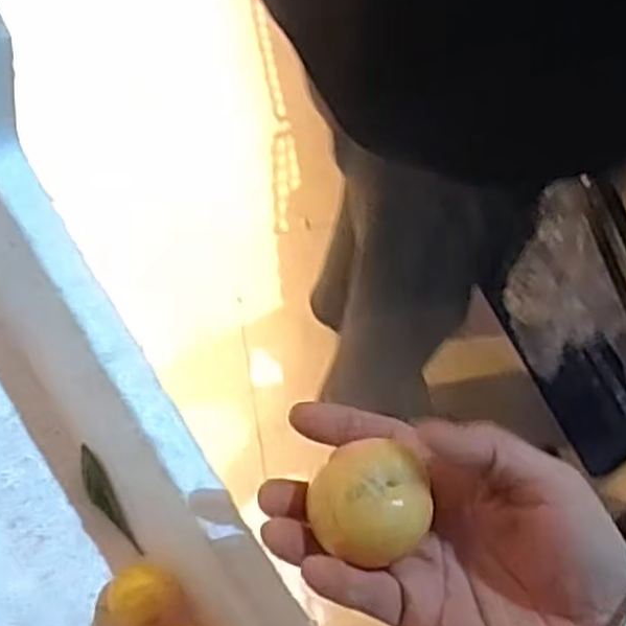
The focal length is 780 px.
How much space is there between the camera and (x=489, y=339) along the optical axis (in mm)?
1494

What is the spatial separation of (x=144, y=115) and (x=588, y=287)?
0.93m

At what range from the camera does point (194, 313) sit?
1.47 metres

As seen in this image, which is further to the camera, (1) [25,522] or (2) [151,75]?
(2) [151,75]

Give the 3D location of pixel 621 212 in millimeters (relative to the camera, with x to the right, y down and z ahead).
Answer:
(357, -116, 927)

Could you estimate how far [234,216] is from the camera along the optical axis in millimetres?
1639

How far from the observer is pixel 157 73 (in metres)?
1.61

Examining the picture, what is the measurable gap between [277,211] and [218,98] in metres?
0.27

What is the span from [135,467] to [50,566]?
0.08 m

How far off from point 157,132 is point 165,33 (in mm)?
224

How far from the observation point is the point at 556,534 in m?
0.29

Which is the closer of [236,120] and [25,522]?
[25,522]

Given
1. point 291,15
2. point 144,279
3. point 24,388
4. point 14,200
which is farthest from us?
point 144,279

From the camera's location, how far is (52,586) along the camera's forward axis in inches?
16.37

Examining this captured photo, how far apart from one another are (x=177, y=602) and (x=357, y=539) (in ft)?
0.54

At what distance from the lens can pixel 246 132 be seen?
167.7 cm

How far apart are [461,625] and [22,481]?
0.829ft

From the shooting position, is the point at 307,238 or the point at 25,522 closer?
the point at 25,522

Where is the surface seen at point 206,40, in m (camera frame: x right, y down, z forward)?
(-0.231, -0.589, 1.683)

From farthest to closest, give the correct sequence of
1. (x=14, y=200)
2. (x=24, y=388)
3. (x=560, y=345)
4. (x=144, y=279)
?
(x=144, y=279) → (x=560, y=345) → (x=24, y=388) → (x=14, y=200)

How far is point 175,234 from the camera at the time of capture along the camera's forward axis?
1.55m

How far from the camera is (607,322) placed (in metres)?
1.24

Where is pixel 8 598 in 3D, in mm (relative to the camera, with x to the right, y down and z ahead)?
(-161, 151, 404)
